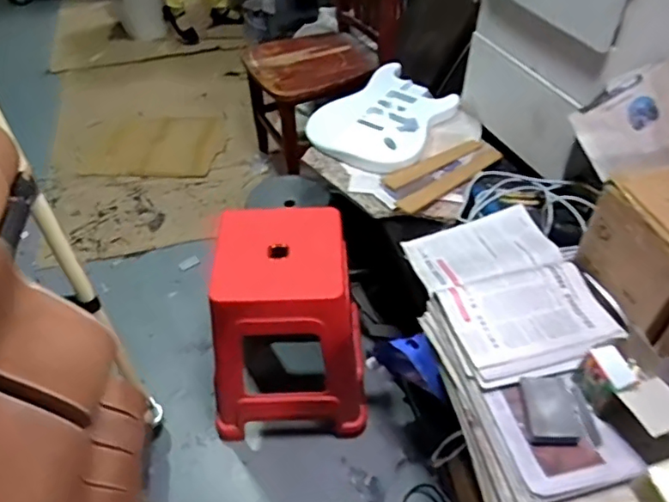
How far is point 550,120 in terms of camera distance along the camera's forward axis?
1259 millimetres

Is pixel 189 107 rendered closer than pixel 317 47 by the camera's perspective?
No

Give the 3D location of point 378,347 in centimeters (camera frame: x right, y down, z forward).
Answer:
(11.5, 25.4, 148.7)

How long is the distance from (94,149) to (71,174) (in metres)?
0.180

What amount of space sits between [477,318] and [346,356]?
14.00 inches

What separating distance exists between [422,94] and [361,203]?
43.2 centimetres

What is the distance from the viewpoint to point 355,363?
4.195ft

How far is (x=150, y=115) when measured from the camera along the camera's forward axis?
2398 mm

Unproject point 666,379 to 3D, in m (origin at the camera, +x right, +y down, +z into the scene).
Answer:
(0.477, 0.184, 0.815)

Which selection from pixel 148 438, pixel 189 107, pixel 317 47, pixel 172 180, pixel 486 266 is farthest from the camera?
pixel 189 107

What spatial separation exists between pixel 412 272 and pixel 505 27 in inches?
22.96

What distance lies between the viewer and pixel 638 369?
824 mm

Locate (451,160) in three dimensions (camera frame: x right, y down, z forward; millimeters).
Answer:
(281, -218, 1362)

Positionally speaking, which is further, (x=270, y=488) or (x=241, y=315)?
(x=270, y=488)

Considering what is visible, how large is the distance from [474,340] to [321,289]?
32.9cm

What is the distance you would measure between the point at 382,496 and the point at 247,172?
1209mm

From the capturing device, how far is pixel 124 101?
97.59 inches

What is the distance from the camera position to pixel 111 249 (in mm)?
1817

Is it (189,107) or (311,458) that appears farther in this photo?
(189,107)

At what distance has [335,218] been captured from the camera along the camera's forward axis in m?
1.232

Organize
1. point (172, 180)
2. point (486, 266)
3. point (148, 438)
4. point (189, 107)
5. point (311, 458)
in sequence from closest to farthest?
point (486, 266) → point (148, 438) → point (311, 458) → point (172, 180) → point (189, 107)

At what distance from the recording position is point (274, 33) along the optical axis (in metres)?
2.746

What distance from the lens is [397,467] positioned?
1322mm
